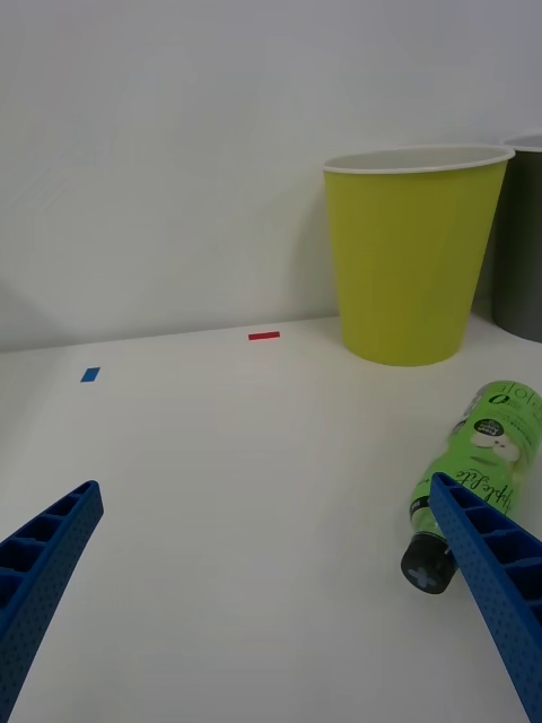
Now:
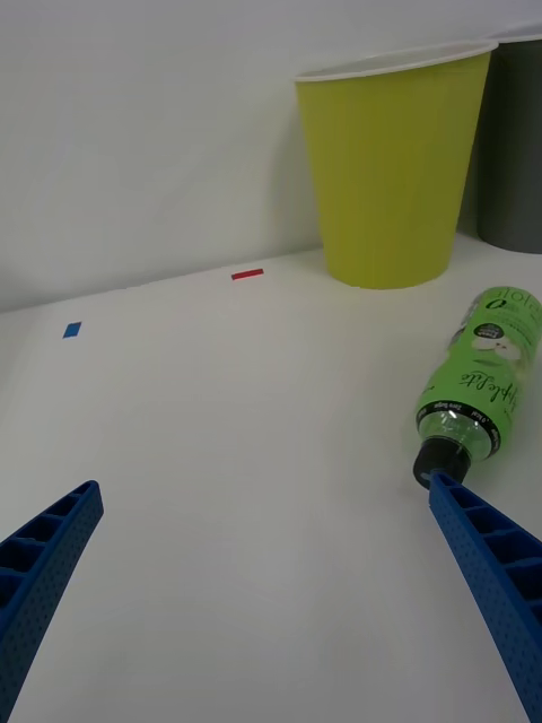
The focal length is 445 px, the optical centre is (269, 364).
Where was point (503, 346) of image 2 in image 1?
[501, 444]
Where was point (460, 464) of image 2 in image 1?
[447, 565]
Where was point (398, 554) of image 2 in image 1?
[378, 652]
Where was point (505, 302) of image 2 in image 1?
[508, 398]
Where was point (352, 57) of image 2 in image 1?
[381, 148]
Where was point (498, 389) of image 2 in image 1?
[492, 490]
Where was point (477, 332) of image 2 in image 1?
[477, 427]
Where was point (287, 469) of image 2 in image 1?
[277, 545]
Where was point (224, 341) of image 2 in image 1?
[232, 403]
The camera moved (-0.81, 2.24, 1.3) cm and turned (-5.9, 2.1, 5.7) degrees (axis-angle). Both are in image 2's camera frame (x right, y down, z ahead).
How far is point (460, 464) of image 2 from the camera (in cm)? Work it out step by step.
In image 1: (447, 565)
Lens distortion: small
Corrected for the turn = (447, 565) rotated by (5.9, -2.1, -5.7) degrees = (438, 493)
Disparity in y = 493 - 464 = 29 px
Pixels from centre = 493 - 364 = 129 px
Depth = (focal length · move down - pixels from centre · move ahead) / disparity = (445 · 2.24 - 129 · 1.3) / 29 = (996.8 - 167.7) / 29 = 829.1 / 29 = 28.6 cm
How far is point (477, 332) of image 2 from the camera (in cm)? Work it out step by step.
In image 1: (477, 427)
Lens distortion: small
Corrected for the turn = (477, 427) rotated by (5.9, -2.1, -5.7) degrees = (459, 361)
Disparity in y = 361 - 332 = 29 px
Pixels from centre = 361 - 364 = -3 px
Depth = (focal length · move down - pixels from centre · move ahead) / disparity = (445 · 2.24 - (-3) · 1.3) / 29 = (996.8 - (-3.9)) / 29 = 1000.7 / 29 = 34.5 cm
